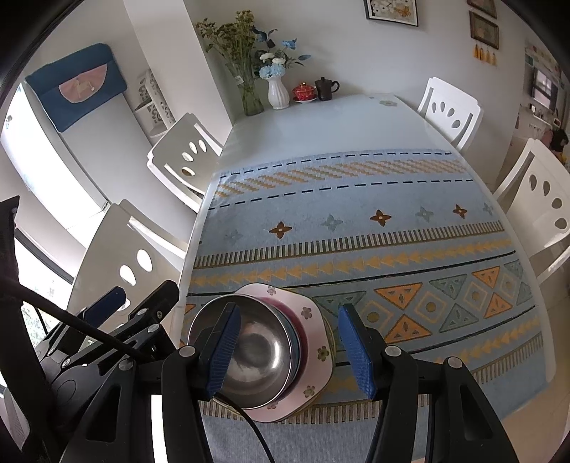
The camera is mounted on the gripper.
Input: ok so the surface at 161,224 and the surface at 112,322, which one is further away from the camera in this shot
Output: surface at 161,224
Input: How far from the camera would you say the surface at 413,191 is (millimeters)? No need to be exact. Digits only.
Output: 416
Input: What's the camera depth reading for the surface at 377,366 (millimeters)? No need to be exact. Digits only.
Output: 70
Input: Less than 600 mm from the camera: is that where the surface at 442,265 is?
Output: Yes
